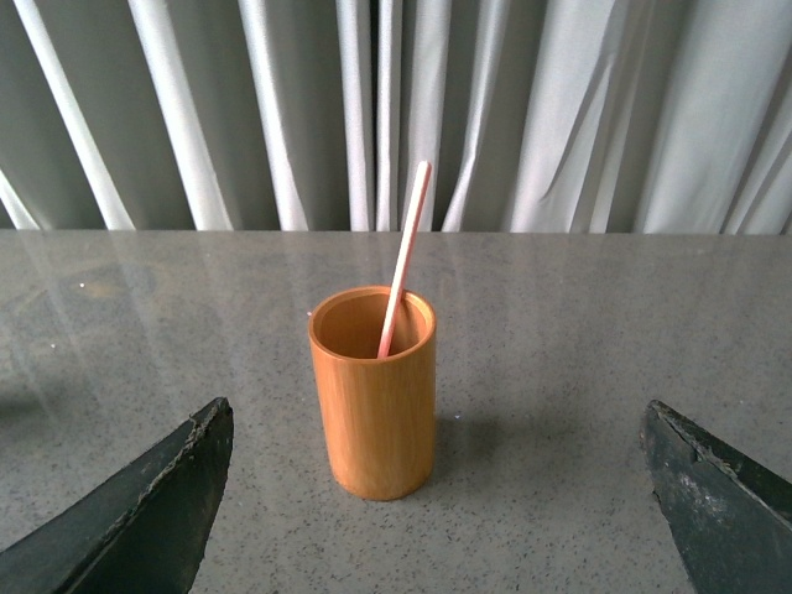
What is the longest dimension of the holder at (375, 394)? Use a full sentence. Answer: Lengthwise, the holder at (375, 394) comes in at around 0.15 metres.
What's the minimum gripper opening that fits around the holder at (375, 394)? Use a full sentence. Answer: Side to side, the width of the holder at (375, 394) is about 0.07 metres.
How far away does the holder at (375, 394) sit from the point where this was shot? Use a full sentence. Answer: Seen from the camera, the holder at (375, 394) lies at a depth of 0.29 metres.
